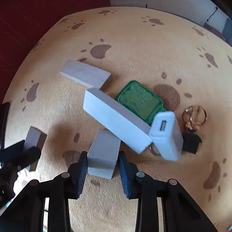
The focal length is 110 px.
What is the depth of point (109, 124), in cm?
12.0
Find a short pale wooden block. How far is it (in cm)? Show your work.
Position in the image: (104, 153)
Endpoints: (89, 149), (117, 157)
Span in the image = √((117 - 89)² + (157 - 149)²) = 29 px
True span ≈ 3.0 cm
Depth = focal length × true span / span in the image = 110 × 3.0 / 29 = 11.4 cm
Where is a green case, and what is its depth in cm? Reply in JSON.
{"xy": [140, 101], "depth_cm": 11.6}
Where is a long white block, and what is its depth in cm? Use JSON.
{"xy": [115, 121], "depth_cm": 11.3}
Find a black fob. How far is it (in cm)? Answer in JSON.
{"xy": [191, 142], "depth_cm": 9.6}
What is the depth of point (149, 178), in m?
0.072
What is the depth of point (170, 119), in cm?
8.2
